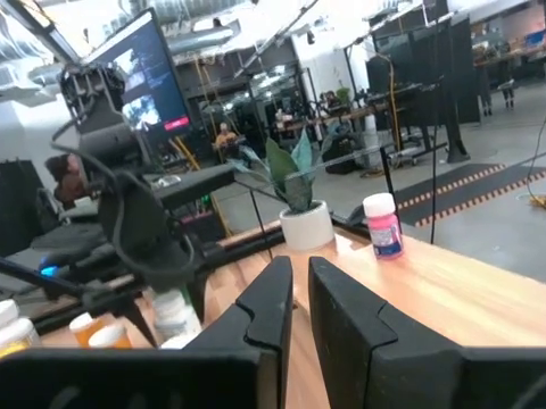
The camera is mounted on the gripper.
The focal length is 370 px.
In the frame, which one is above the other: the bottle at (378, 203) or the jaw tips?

In the frame, the bottle at (378, 203) is above the jaw tips.

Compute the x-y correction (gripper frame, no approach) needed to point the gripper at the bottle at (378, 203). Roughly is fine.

Shift 13 cm to the right and 11 cm down.

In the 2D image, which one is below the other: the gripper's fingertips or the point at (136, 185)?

The gripper's fingertips appear below the point at (136, 185) in the 2D image.

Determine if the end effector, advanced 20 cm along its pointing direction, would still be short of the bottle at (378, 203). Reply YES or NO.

YES.

